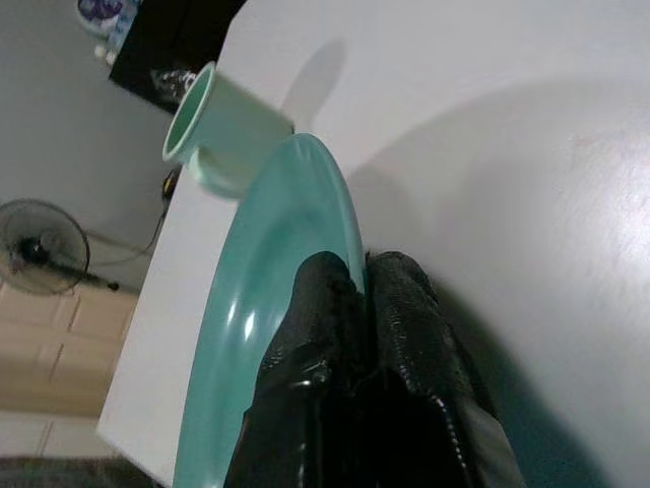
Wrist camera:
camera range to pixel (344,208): 0.101 m
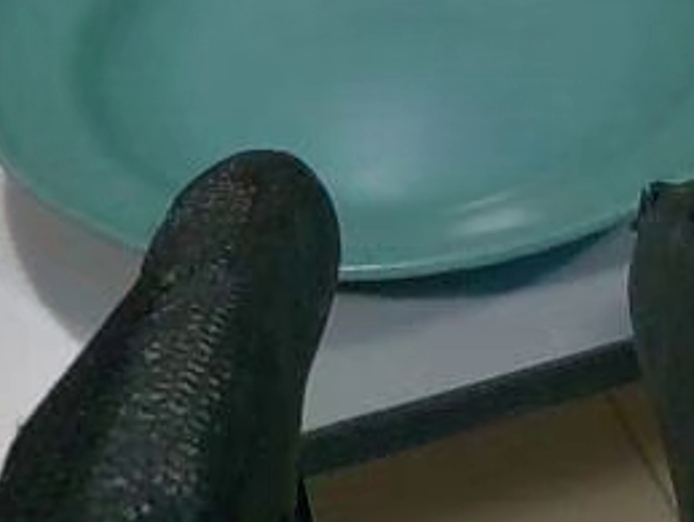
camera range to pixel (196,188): 0.089 m
